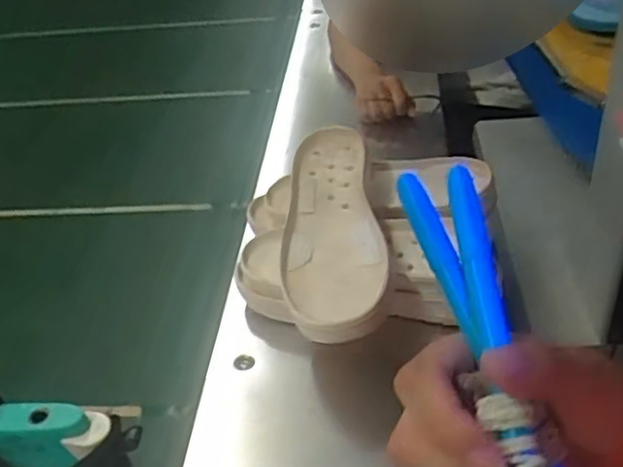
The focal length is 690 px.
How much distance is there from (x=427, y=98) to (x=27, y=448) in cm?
65.5

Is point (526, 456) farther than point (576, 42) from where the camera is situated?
No

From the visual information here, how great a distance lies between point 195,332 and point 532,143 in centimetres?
52.3

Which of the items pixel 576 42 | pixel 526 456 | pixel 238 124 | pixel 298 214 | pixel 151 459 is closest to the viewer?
pixel 526 456

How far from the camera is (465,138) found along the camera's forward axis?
0.999 metres

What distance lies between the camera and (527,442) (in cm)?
21.2

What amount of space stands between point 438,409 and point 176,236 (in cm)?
64.9

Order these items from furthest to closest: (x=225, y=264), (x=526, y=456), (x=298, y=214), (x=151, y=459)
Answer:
(x=225, y=264)
(x=298, y=214)
(x=151, y=459)
(x=526, y=456)

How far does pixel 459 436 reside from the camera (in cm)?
20.8

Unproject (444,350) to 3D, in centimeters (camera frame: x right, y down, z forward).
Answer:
(4.7, 4.1, 23.9)

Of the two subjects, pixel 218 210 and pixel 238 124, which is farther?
pixel 238 124

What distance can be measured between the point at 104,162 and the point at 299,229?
0.931 metres

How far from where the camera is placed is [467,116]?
1070 mm

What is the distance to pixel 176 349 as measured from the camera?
77.7 cm

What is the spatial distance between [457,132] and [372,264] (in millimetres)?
489

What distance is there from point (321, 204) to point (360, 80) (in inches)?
12.86

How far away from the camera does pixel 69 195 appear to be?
1.572m

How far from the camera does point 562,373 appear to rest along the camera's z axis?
0.216m

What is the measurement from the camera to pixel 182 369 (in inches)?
30.03

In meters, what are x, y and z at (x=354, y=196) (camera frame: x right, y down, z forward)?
(0.040, -0.035, 0.650)

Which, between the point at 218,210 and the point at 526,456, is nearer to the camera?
the point at 526,456

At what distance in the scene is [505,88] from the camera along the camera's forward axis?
122.6 cm

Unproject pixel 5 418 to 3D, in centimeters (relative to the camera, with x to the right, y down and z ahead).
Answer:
(-21.9, 13.3, 50.0)
